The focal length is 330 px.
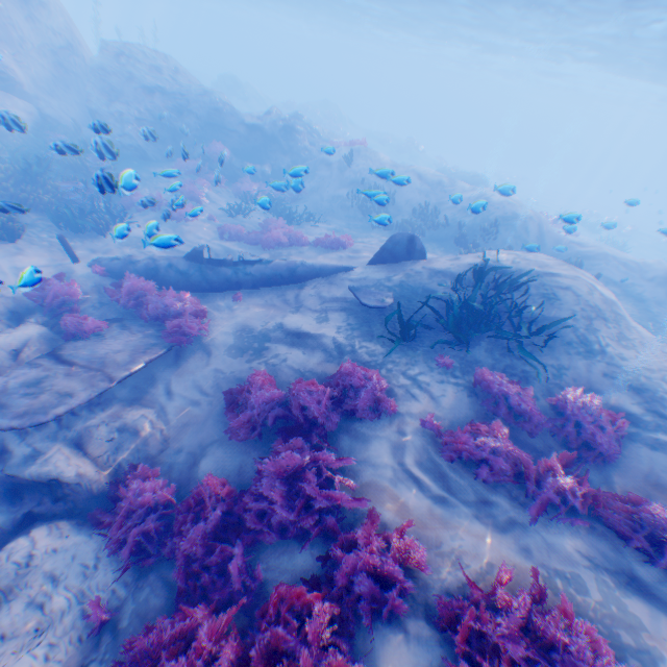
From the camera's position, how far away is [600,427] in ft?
20.7

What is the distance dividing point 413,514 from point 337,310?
5223 mm

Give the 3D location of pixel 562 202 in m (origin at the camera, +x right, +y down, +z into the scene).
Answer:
(28.62, -16.36, 41.72)

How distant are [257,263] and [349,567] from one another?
8.49m

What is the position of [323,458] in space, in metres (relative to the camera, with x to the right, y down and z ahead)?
(-0.16, 2.04, 5.46)

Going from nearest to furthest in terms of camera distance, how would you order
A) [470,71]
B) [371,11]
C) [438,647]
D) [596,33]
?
1. [438,647]
2. [596,33]
3. [371,11]
4. [470,71]

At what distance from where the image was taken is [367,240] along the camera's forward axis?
48.9ft

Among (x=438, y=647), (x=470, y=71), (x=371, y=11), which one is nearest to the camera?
(x=438, y=647)

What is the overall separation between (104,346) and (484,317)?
27.9ft

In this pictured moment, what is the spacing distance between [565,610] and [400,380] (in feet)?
13.0

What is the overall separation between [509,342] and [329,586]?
610 cm

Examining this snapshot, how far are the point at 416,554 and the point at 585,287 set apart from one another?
7.76 meters

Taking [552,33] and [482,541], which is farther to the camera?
[552,33]

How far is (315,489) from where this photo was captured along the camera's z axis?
16.4 feet

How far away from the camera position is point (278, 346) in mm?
8070

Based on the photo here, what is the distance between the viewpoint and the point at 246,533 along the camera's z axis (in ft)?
16.2

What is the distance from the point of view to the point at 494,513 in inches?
198

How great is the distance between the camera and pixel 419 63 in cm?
6544

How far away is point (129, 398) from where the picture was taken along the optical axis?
7.52m

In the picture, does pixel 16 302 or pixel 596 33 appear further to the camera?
pixel 596 33

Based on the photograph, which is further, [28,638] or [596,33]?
[596,33]

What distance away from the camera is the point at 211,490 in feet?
17.6

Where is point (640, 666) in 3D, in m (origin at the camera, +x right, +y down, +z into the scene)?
(3.37, 3.66, 3.66)
